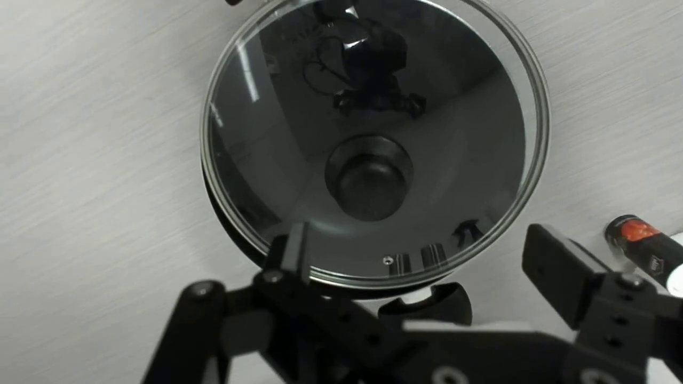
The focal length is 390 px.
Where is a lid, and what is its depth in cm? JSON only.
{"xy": [428, 163], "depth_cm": 38.8}
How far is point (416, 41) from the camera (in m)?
0.340
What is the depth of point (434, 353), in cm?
7.8
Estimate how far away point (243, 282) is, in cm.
46.3
